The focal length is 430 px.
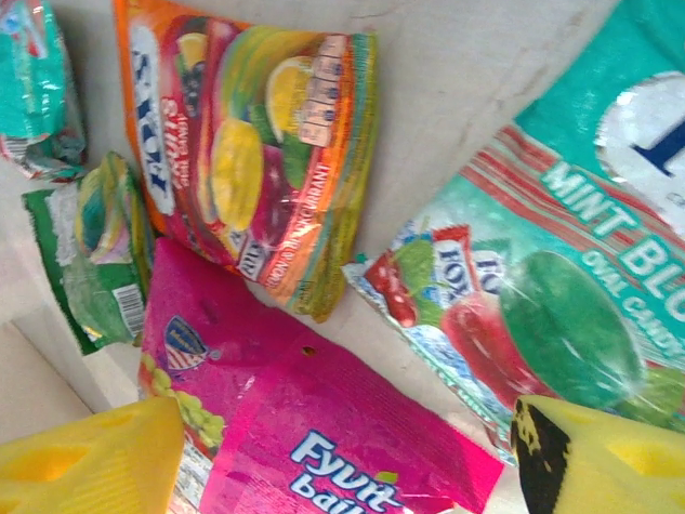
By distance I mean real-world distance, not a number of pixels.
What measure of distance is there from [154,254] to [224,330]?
0.245 ft

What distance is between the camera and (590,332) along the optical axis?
5.04 inches

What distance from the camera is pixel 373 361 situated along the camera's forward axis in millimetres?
226

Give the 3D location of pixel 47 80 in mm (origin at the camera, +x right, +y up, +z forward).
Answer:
(-166, 99, 235)

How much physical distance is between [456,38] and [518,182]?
5.9 centimetres

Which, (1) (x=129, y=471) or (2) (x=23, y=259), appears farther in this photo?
(2) (x=23, y=259)

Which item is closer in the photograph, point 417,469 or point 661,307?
point 661,307

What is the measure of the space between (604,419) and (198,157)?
185 millimetres

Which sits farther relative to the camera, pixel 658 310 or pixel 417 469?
pixel 417 469

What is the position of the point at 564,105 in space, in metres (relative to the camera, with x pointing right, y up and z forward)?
(0.070, 0.048, 0.135)

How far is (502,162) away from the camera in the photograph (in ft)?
0.476

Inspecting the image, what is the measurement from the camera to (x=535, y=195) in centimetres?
14.0

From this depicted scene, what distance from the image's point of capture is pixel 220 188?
19.7cm

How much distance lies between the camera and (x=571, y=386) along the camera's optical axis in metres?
0.133

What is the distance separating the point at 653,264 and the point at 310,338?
6.35 inches

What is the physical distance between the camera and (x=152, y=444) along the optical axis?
0.079m

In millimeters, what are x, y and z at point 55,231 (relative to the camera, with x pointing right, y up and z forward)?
(-221, 20, 324)

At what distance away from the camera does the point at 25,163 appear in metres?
0.260

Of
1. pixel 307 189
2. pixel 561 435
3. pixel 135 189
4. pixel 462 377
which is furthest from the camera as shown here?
pixel 135 189

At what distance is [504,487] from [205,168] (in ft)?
0.699

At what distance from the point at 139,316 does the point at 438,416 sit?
7.21 inches

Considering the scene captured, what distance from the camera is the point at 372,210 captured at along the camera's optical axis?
0.195m

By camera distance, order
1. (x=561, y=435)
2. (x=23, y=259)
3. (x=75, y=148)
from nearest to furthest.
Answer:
(x=561, y=435), (x=75, y=148), (x=23, y=259)
